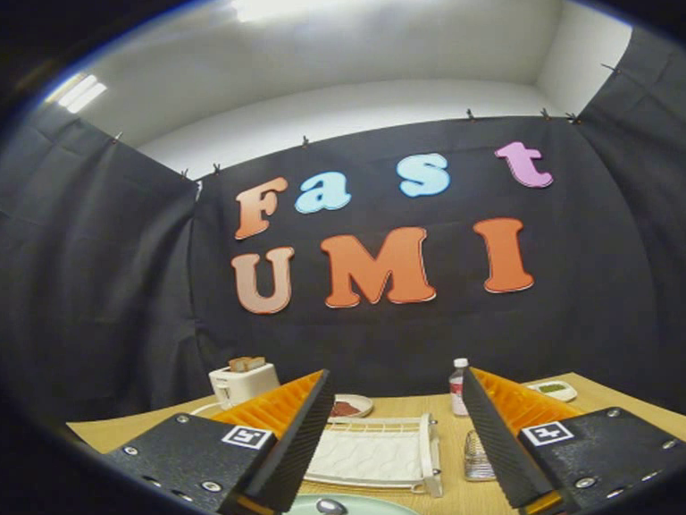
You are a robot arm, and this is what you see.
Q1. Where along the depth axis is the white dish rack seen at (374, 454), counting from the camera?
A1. I'd estimate 16.2 inches.

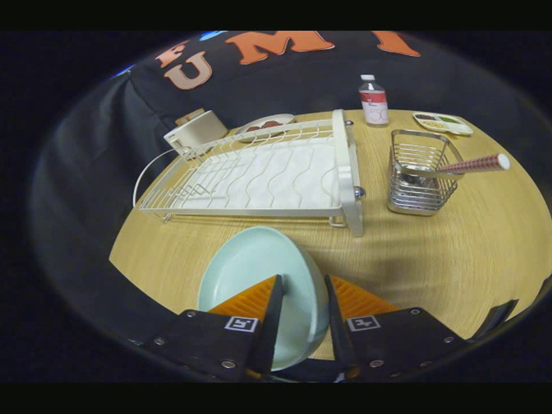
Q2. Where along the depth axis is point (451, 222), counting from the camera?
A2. I'd estimate 6.6 inches.

